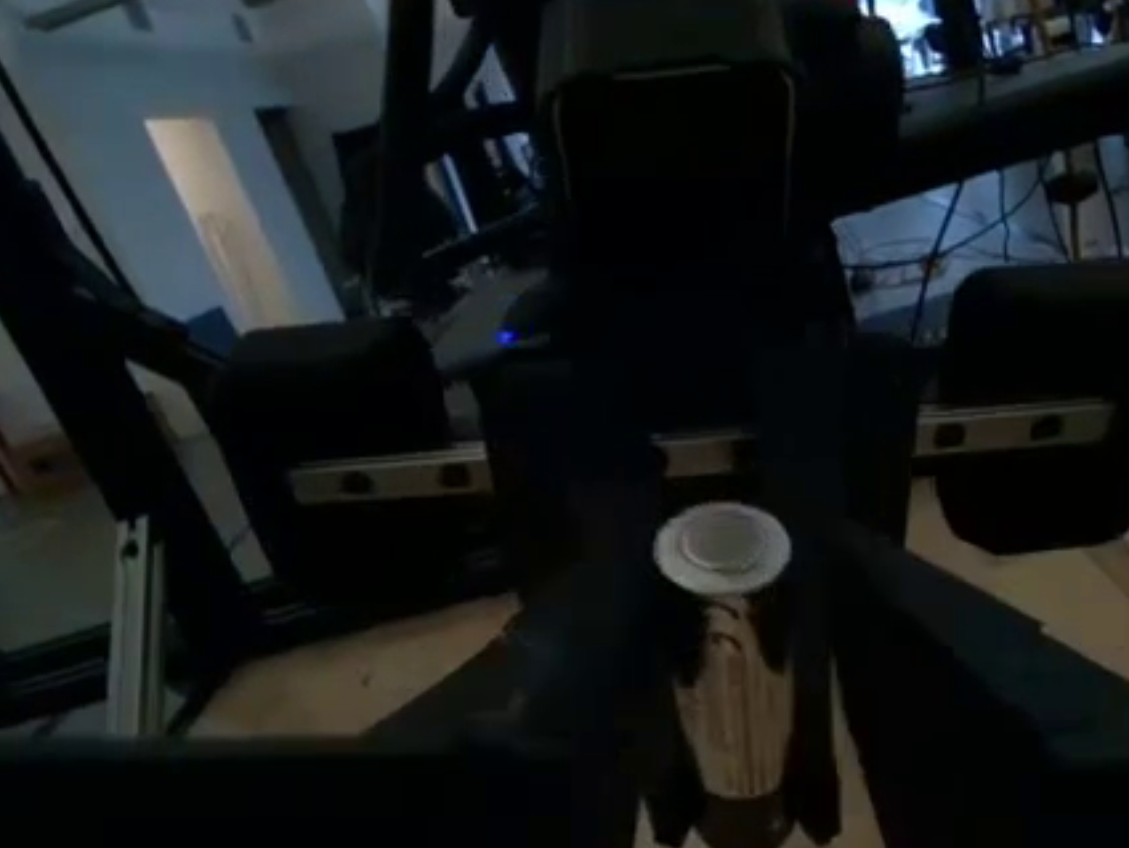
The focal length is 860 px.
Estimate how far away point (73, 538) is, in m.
3.619
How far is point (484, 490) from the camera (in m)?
0.186
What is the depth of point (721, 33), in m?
0.164
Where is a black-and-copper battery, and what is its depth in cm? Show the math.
Location: (723, 543)
Edges: (676, 681), (792, 679)
Apparent span = sqrt((792 - 676)**2 + (681 - 679)**2) = 116 px
Physical span ~ 1.3 cm
Depth = focal length * physical span / apparent span = 860 * 1.3 / 116 = 9.6 cm
